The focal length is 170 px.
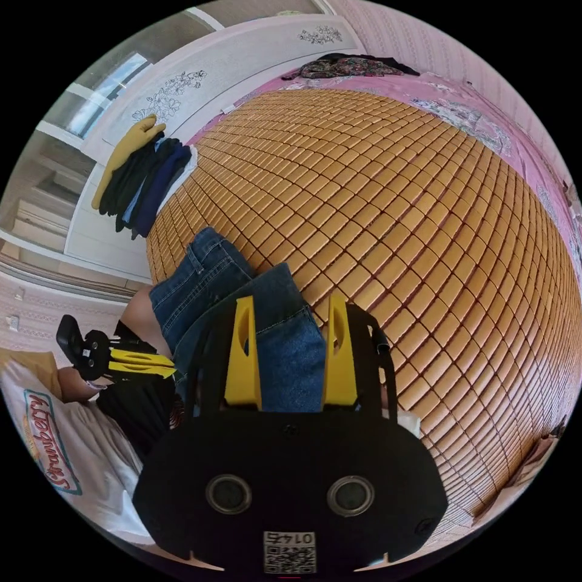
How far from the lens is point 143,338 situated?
285 mm

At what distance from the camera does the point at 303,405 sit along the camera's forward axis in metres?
0.159

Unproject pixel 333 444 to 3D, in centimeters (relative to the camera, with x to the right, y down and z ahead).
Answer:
(1.2, 4.5, 4.0)

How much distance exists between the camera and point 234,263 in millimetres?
210

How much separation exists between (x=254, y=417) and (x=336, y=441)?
27 millimetres

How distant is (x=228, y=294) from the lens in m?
0.209

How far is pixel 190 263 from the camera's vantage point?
9.03 inches

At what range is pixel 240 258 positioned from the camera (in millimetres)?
214

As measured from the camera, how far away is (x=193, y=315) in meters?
0.225

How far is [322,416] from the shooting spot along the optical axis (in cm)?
4.7

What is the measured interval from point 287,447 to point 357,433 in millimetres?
23

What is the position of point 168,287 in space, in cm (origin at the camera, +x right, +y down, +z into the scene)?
(-20.7, -1.7, 23.7)

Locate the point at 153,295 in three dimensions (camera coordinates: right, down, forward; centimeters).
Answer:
(-25.0, -0.3, 24.3)

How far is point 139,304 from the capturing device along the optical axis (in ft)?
0.987
